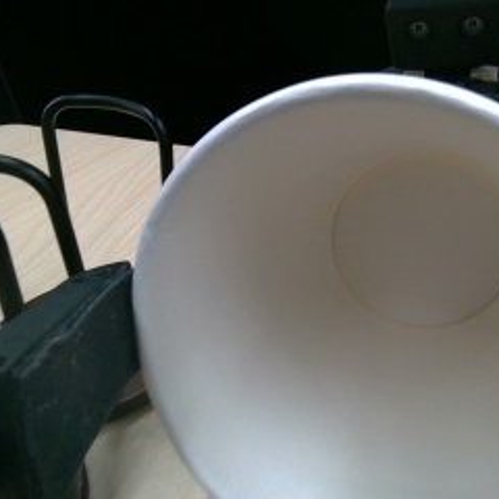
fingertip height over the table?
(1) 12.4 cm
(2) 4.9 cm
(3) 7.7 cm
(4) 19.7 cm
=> 1
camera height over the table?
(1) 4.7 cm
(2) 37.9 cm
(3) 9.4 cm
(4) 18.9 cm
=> 4
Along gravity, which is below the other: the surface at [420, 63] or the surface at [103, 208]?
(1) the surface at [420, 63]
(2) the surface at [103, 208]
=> 2
